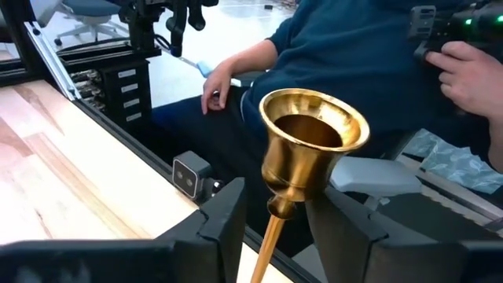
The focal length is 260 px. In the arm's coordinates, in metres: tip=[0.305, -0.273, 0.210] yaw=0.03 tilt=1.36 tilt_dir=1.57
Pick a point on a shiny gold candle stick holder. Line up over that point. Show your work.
Shiny gold candle stick holder: at (302, 153)
Going straight down, the gripper lands at: (277, 188)
Offset right in the picture ≈ -0.001 m
Offset up in the picture ≈ -0.023 m, after correcting for the viewing angle (in raw pixels, the point is above the landing spot)
Picture right, in the arm's axes = (cos(yaw), sin(yaw)) = (cos(0.03), sin(0.03)) = (1.000, 0.030)
Picture up, in the arm's axes = (-sin(yaw), cos(yaw)) = (-0.030, 1.000)
Move = offset right · picture right + offset up · picture up = -0.001 · (1.000, 0.030) + (-0.023) · (-0.030, 1.000) = (0.000, -0.023) m
New position = tip + move = (0.305, -0.273) + (0.000, -0.023) = (0.305, -0.296) m
Distance to move = √(0.000² + (-0.023)²) = 0.023 m
Lined up already (within 0.02 m)? 0.023 ≥ 0.02, so no
